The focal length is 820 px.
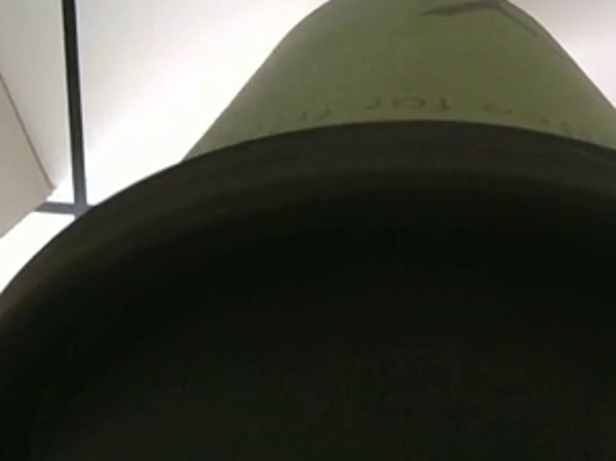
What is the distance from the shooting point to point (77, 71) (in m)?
0.24

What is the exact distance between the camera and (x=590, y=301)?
59 mm

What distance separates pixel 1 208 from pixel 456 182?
19.8cm

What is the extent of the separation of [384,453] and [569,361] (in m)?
0.01

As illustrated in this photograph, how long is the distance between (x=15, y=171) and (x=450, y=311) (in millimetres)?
207

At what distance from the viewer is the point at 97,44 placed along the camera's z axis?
237mm

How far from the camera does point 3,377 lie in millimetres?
67

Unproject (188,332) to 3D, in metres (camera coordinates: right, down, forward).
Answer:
(-0.009, 0.007, 0.062)

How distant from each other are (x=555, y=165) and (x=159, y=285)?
3.1cm

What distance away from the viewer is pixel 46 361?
0.07 metres

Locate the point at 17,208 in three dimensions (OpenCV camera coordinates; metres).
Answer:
(-0.081, -0.006, 0.238)

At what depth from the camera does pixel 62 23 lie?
236 mm

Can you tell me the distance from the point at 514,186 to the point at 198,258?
0.078ft

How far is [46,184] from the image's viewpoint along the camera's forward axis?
25.4 cm

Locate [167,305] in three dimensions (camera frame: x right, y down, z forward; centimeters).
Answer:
(-1.1, 0.6, 6.5)

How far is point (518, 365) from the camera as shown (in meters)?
0.05

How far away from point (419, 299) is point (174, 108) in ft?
0.64

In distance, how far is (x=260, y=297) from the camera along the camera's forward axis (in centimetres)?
6.1
